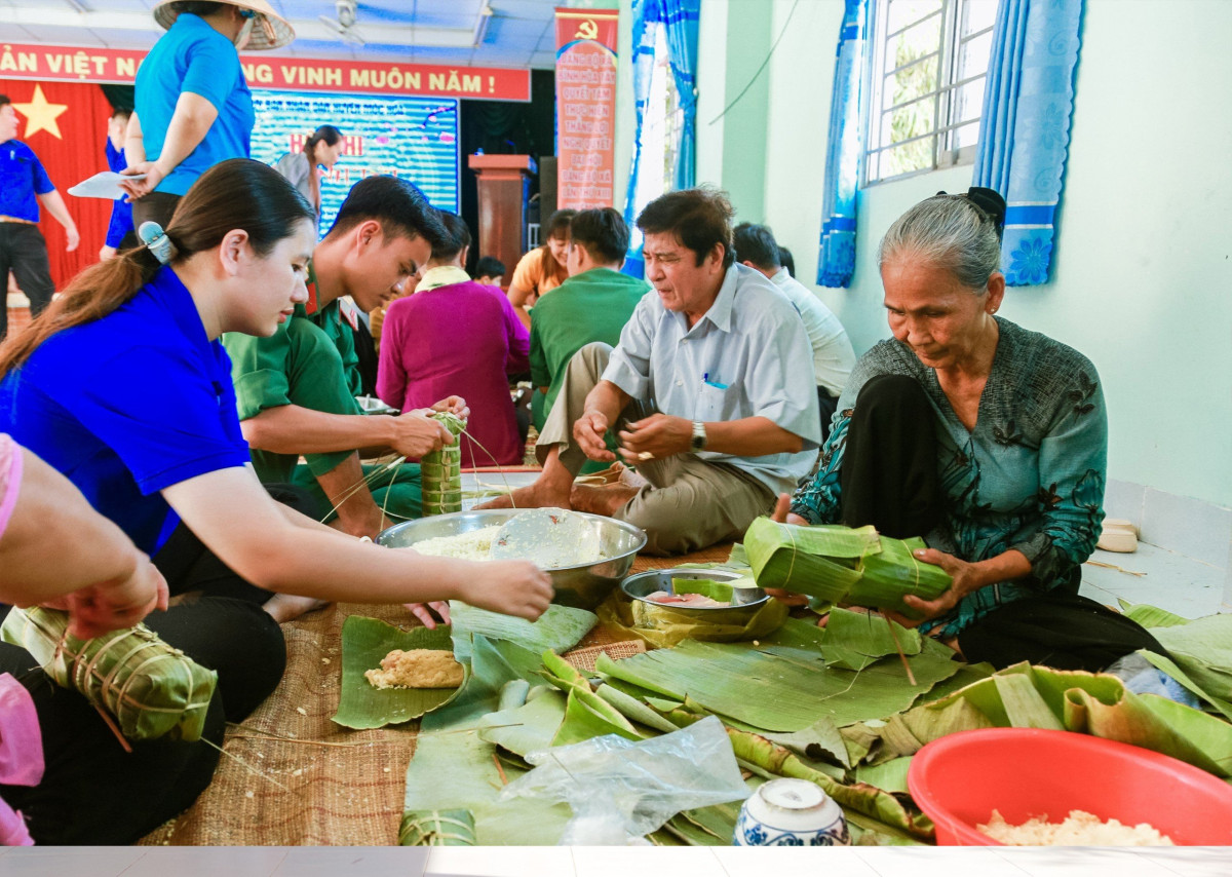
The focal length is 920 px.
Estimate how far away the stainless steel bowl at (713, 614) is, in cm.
220.1
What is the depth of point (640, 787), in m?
1.330
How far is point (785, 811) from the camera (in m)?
1.063
